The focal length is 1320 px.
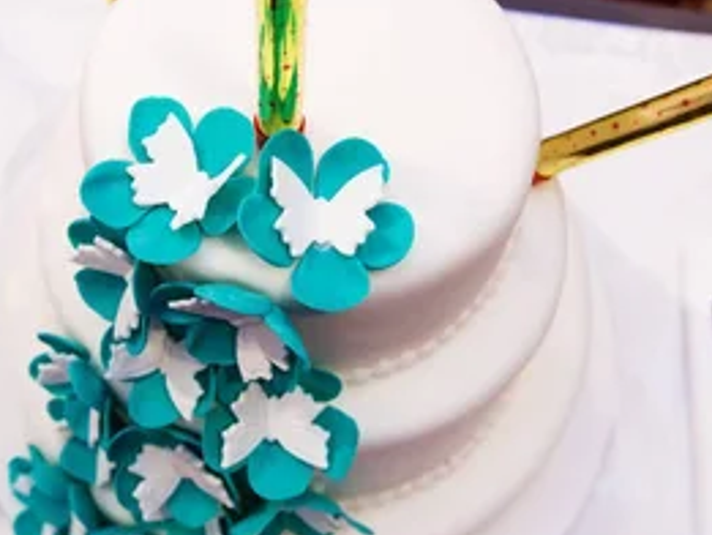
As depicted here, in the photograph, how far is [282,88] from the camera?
0.51m

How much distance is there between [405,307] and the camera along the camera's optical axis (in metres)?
0.56

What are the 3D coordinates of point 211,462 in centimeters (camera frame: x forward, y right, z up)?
(57, -6, -8)

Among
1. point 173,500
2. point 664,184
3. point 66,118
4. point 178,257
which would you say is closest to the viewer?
point 178,257

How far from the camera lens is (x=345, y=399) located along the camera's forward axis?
593mm

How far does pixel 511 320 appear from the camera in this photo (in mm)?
626

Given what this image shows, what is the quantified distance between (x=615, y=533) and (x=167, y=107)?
0.41 meters

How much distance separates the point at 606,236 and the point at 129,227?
44 cm

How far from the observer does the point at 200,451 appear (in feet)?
1.96

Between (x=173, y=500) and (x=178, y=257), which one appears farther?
(x=173, y=500)

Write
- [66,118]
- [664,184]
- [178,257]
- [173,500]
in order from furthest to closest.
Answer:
[664,184] > [66,118] > [173,500] > [178,257]

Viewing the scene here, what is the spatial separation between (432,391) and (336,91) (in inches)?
5.6

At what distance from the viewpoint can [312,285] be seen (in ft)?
1.67

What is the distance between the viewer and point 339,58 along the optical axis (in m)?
0.57

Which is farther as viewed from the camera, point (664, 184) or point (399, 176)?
point (664, 184)

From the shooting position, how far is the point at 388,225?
528 millimetres

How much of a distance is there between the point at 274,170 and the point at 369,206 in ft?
0.13

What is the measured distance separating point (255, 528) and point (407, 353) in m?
0.11

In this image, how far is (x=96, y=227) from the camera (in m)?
0.54

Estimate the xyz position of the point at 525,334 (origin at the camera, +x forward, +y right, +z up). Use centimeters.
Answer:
(63, 8, -3)

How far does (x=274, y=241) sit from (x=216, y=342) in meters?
0.05

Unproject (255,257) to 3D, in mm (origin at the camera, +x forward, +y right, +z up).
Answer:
(532, -41, 4)

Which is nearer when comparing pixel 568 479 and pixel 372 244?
pixel 372 244
